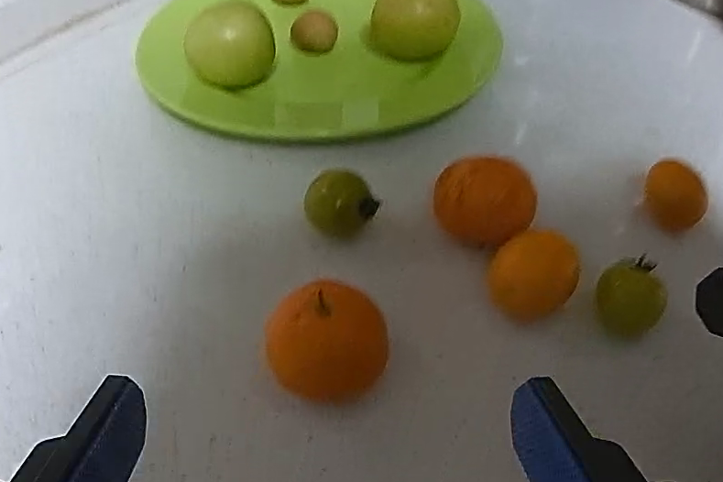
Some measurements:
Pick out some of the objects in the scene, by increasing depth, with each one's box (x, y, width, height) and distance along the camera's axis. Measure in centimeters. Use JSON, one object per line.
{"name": "orange fruit", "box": [265, 279, 124, 123], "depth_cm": 17.3}
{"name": "green tomato", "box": [596, 256, 72, 83], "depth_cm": 19.0}
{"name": "orange fruit", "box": [487, 229, 94, 93], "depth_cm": 19.5}
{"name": "orange fruit", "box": [433, 156, 104, 92], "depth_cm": 21.2}
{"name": "orange fruit", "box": [643, 159, 65, 75], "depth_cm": 22.3}
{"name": "green tomato", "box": [304, 170, 76, 68], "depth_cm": 22.7}

